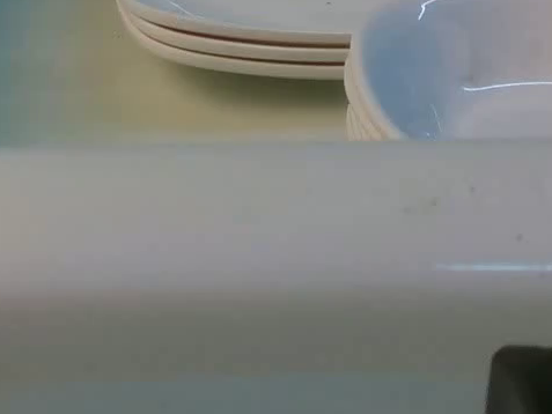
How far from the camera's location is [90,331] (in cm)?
14.1

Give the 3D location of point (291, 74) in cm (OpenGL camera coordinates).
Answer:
(0.6, 5.0, -39.1)

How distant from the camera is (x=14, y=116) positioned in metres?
0.41

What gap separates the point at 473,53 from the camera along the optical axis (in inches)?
13.59

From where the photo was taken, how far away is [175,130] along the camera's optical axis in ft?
1.31

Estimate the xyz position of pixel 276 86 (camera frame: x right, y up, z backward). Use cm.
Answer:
(0.0, 4.9, -41.8)

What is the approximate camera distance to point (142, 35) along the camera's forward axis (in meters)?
0.39

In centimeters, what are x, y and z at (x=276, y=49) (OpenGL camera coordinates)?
(0.0, 5.8, -38.2)

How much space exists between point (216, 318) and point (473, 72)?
0.23m

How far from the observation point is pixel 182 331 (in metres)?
0.14

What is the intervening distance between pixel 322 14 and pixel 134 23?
77 millimetres

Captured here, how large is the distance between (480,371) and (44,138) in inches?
11.17

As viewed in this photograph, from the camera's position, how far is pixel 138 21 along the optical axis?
15.36 inches

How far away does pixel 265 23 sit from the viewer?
380 mm

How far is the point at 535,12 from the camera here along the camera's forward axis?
1.150ft
